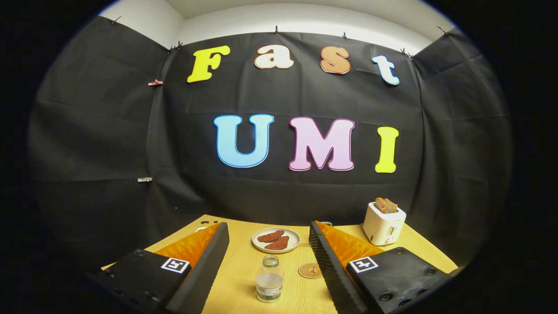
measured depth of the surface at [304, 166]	0.828 meters
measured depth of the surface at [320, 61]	0.816 meters
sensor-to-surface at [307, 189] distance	0.830 meters
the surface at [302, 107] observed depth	0.827 meters
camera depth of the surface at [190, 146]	0.852 meters
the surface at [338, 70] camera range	0.816 meters
